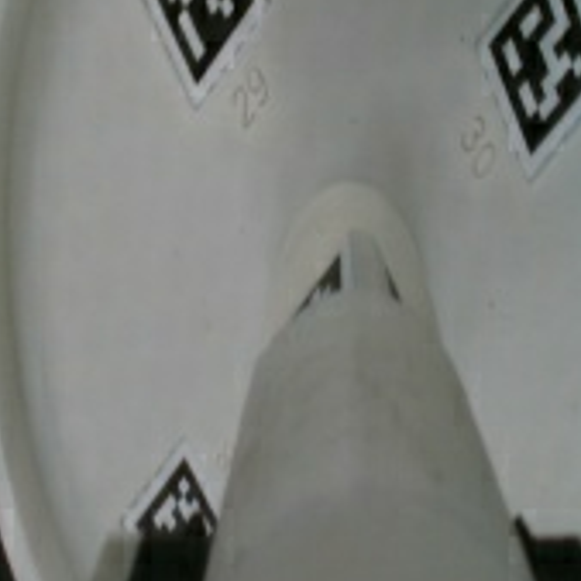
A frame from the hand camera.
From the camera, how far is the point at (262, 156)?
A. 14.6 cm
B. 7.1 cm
A
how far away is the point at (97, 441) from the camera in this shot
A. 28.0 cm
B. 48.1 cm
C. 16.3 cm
C
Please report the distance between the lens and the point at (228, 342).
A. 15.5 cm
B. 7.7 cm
A
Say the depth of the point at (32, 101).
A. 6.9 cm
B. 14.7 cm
B
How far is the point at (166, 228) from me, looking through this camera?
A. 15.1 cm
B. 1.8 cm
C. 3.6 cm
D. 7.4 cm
A
